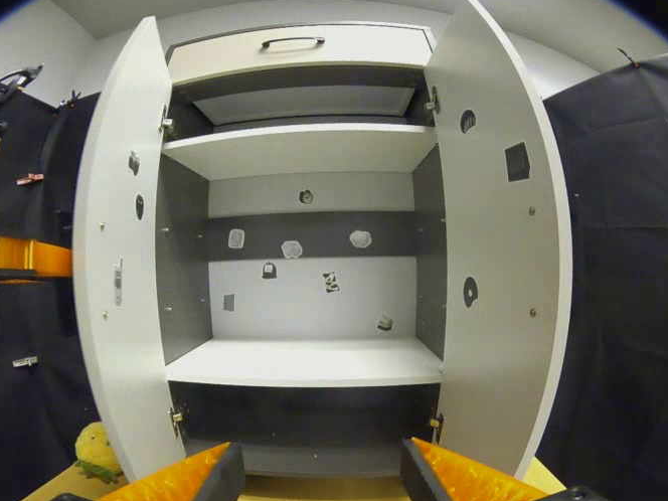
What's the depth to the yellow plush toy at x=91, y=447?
~17.2 in
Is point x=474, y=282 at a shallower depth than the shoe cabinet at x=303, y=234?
yes
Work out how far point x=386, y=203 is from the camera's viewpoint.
~29.1 in
